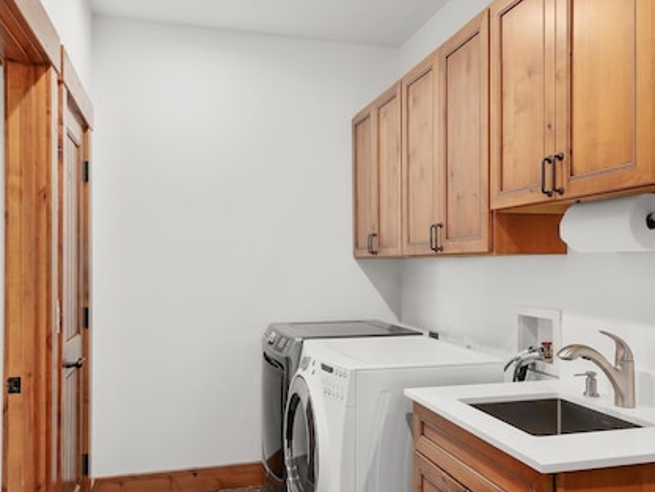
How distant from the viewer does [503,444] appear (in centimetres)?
141

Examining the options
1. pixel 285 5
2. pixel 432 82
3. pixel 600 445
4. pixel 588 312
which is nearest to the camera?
pixel 600 445

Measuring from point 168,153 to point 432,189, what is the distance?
1587 mm

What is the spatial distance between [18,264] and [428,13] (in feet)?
8.09

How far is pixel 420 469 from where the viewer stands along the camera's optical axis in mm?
1891

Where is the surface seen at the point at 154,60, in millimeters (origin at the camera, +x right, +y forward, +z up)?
(-982, 3254, 1050)

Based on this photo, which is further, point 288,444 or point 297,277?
point 297,277

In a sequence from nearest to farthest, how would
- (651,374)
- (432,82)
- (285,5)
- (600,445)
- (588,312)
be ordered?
(600,445) → (651,374) → (588,312) → (432,82) → (285,5)

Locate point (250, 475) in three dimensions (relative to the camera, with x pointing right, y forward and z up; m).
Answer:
(-0.45, 3.31, -1.34)

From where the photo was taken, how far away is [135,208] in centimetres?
321

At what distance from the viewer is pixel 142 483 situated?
124 inches

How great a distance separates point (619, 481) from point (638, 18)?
3.61 feet

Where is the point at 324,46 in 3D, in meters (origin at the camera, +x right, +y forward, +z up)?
(-0.02, 3.55, 1.23)

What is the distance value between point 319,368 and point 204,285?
124 centimetres

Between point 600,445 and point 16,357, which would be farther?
point 16,357

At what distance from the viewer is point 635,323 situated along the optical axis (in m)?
1.82

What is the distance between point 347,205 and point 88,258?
1537mm

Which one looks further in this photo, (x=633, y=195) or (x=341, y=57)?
(x=341, y=57)

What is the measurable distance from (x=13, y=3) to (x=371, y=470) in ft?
6.11

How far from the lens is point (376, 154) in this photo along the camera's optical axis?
125 inches

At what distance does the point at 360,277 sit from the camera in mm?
3579

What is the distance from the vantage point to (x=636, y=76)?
4.66ft

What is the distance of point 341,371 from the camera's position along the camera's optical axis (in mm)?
2125
